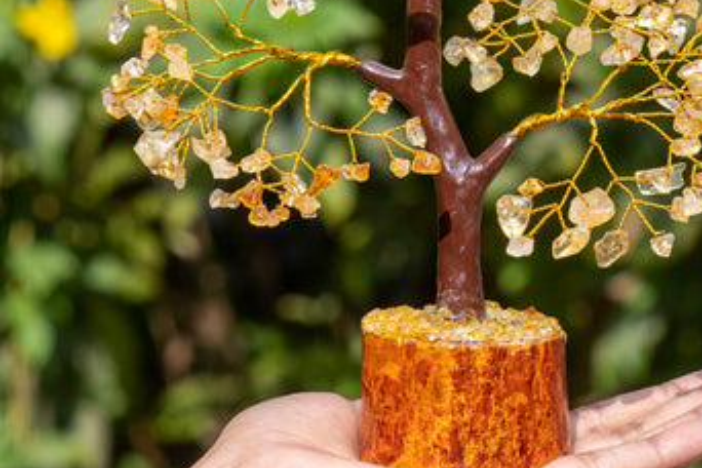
How far away does the yellow flower located at (50, 23) sit from the point where this was shot in cm? Answer in JSON.
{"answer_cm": 105.5}
How far off is the wooden base located at (462, 393) from the yellow flower located at (50, 23) in cm? Answer in JSON.
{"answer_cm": 52.0}
What's the depth to the wooden base located at (462, 393) in cm? Answer in JSON.
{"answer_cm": 58.7}
